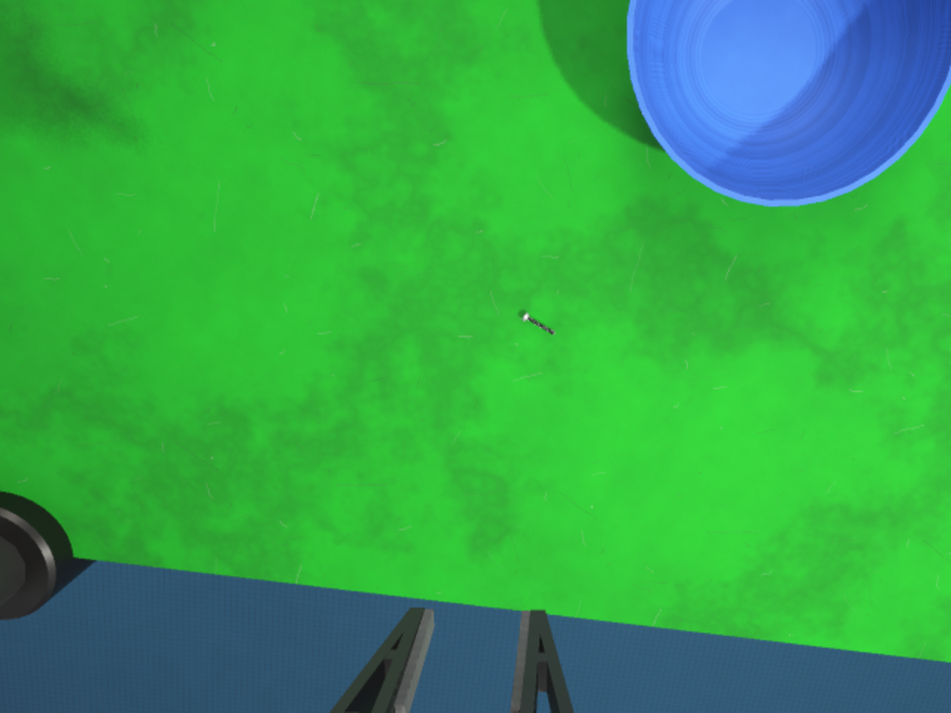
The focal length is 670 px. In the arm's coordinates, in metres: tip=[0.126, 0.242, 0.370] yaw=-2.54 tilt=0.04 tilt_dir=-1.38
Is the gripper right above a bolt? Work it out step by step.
Bolt: pixel (538, 324)
Where the gripper would land: (530, 344)
Gap right in the image ≈ 0.005 m
Gap up in the image ≈ 0.015 m
Image right, in the arm's axes = (cos(yaw), sin(yaw)) = (cos(-2.54), sin(-2.54)) = (-0.824, -0.566)
Image up, in the arm's axes = (-sin(yaw), cos(yaw)) = (0.566, -0.824)
Move = gap right × image right + gap up × image up = 0.005 × (-0.824, -0.566) + 0.015 × (0.566, -0.824) = (0.004, -0.015) m
Target = tip + move = (0.126, 0.242) + (0.004, -0.015) = (0.130, 0.227) m
Distance to move = √(0.004² + (-0.015)²) = 0.016 m
Lined up (within 0.02 m)? 0.016 < 0.02, so yes
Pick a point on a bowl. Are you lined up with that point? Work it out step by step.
Bowl: pixel (791, 88)
Where the gripper would land: (530, 344)
Gap right in the image ≈ 0.151 m
Gap up in the image ≈ 0.157 m
Image right, in the arm's axes = (cos(yaw), sin(yaw)) = (cos(-2.54), sin(-2.54)) = (-0.824, -0.566)
Image up, in the arm's axes = (-sin(yaw), cos(yaw)) = (0.566, -0.824)
Move = gap right × image right + gap up × image up = 0.151 × (-0.824, -0.566) + 0.157 × (0.566, -0.824) = (-0.036, -0.215) m
Target = tip + move = (0.126, 0.242) + (-0.036, -0.215) = (0.090, 0.027) m
Distance to move = √((-0.036)² + (-0.215)²) = 0.218 m
Lined up (within 0.02 m)? 0.218 ≥ 0.02, so no
